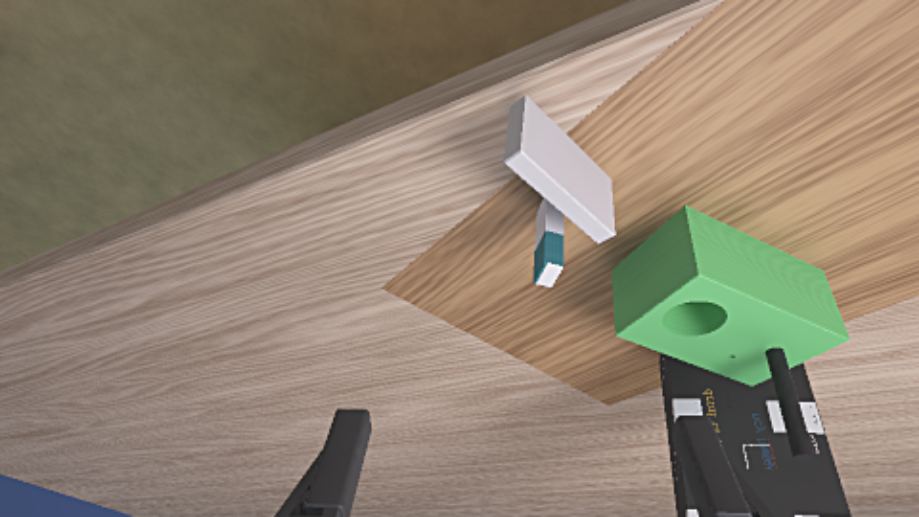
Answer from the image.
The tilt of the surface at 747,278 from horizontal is 90°.
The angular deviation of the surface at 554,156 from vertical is 0°.
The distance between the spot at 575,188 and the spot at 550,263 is 1.6 inches.
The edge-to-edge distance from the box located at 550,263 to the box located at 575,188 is 0.7 inches.
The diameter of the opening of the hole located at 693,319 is 1.4 inches.
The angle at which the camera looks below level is 40°.
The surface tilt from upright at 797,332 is 90°.
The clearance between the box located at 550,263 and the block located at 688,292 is 2.3 inches.
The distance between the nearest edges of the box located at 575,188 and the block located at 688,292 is 1.8 inches.
